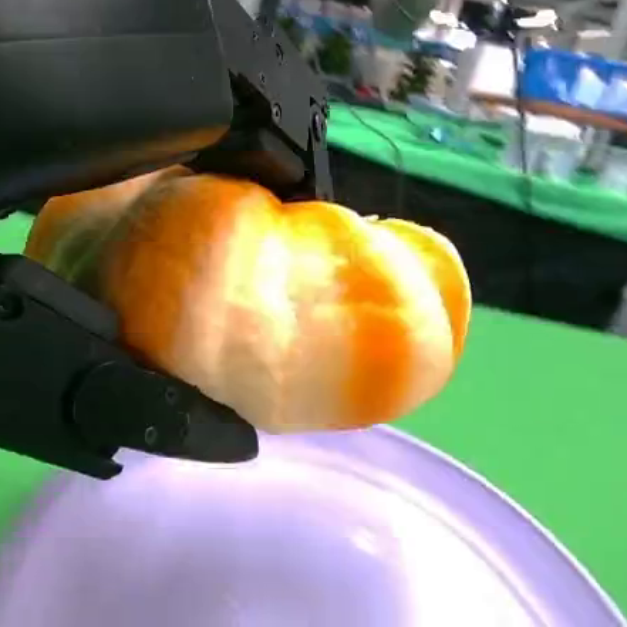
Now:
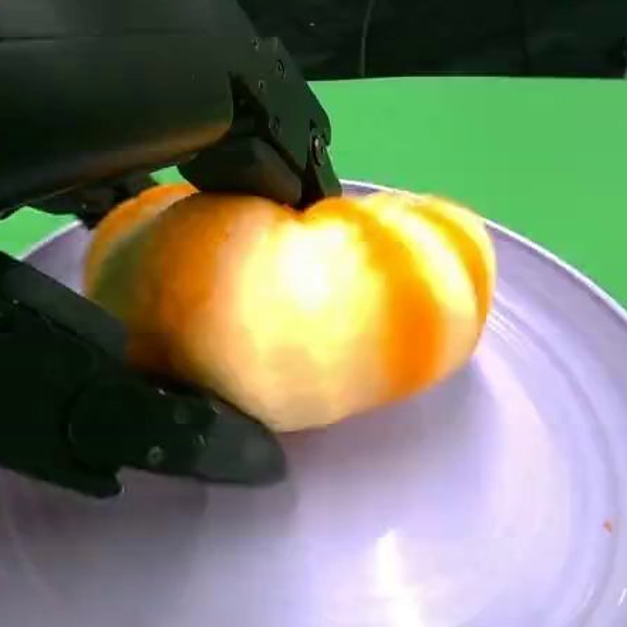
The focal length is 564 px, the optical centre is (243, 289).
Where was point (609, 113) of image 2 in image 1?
[607, 370]
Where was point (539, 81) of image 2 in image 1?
[544, 324]
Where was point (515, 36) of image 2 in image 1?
[521, 263]
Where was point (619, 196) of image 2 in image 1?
[617, 467]
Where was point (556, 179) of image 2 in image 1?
[559, 437]
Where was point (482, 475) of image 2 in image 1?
out of view
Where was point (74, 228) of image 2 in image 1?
hidden
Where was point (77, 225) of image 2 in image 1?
hidden
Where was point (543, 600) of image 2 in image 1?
out of view
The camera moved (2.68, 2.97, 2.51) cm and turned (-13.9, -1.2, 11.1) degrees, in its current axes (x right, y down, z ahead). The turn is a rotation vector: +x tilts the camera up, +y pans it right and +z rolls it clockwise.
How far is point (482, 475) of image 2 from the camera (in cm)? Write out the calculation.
Match in image 1: out of view, so can't triangulate
Estimated depth ≈ 14.8 cm
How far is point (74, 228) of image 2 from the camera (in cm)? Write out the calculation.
Match in image 1: hidden, so can't triangulate
Estimated depth ≈ 19.8 cm
